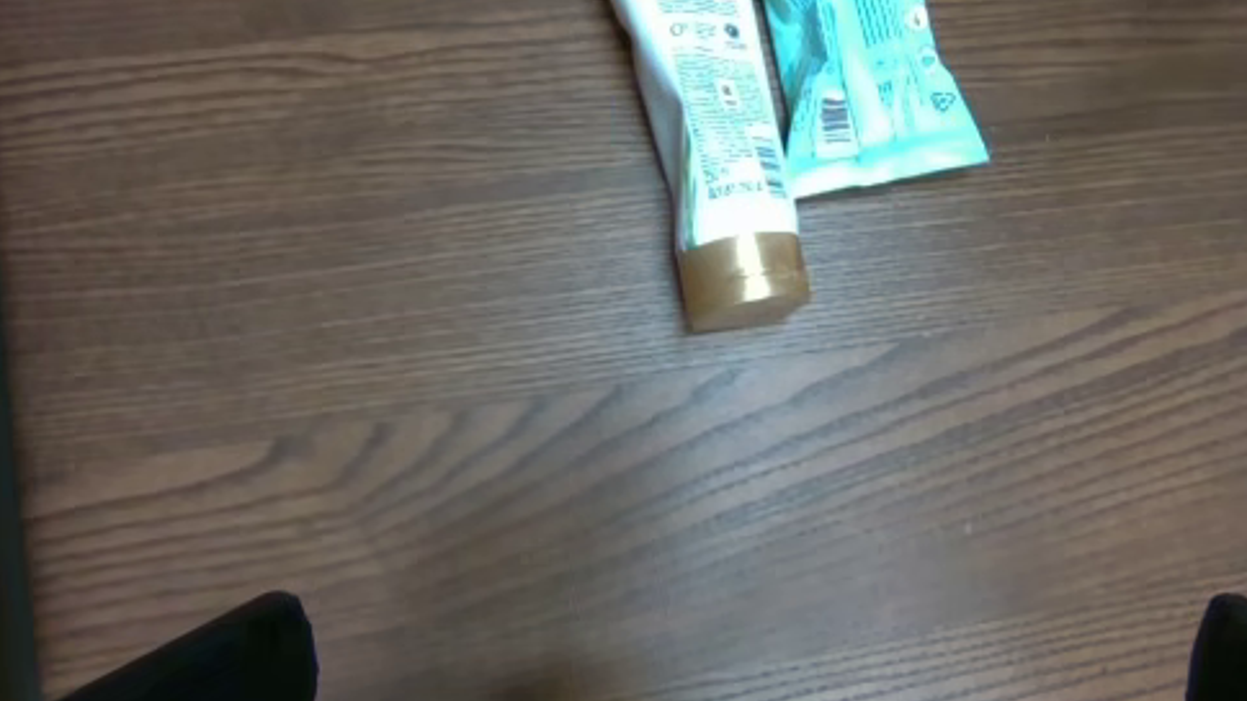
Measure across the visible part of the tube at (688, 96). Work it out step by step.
Physical size ≈ 5.0 cm
Endpoints: (644, 107), (767, 78)
Size in pixels = sqrt((767 - 644)^2 + (107 - 78)^2) = 126 px
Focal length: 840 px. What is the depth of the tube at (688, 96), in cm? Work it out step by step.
Distance from the camera = focal length * physical size / size in pixels = 840 * 5.0 / 126 = 33.3 cm
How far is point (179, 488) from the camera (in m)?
0.32
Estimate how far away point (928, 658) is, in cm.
34.7
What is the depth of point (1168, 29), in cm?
38.5
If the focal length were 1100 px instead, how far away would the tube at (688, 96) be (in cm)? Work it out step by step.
Distance from the camera = focal length * physical size / size in pixels = 1100 * 5.0 / 126 = 43.7 cm
